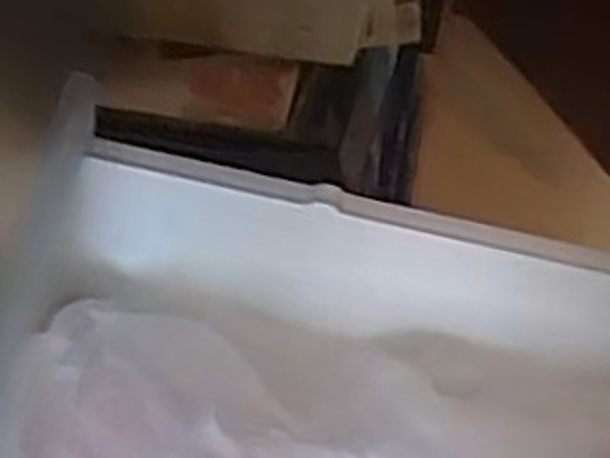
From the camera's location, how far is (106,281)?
0.543m

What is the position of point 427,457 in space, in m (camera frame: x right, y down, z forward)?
(0.050, 0.093, 0.450)

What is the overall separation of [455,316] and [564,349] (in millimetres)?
51

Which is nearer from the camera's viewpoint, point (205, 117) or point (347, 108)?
point (205, 117)

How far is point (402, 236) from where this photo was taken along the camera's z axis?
47.3 centimetres

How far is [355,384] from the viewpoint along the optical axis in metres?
0.486

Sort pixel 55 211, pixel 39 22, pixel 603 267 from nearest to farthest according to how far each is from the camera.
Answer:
pixel 603 267 < pixel 55 211 < pixel 39 22

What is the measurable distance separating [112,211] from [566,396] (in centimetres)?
22.6

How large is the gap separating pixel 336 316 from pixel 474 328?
0.066 meters

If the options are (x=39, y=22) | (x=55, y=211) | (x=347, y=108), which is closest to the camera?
(x=55, y=211)

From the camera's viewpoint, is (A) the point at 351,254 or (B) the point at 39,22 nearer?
(A) the point at 351,254

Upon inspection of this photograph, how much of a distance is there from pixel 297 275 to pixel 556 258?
117mm

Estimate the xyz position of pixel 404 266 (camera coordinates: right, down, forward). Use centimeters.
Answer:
(4.3, 1.6, 48.3)

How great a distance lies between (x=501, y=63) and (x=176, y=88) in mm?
592

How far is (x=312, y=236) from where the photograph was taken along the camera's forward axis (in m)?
0.487

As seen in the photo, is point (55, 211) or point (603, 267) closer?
point (603, 267)

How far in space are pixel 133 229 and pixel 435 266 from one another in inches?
5.47

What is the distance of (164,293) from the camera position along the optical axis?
53.9 centimetres

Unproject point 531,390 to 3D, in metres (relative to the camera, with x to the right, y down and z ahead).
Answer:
(0.107, 0.077, 0.521)

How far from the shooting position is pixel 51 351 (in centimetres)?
49.4

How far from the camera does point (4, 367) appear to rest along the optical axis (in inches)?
19.18

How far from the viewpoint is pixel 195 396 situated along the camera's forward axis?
0.476 meters

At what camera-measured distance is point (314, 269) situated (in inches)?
19.71
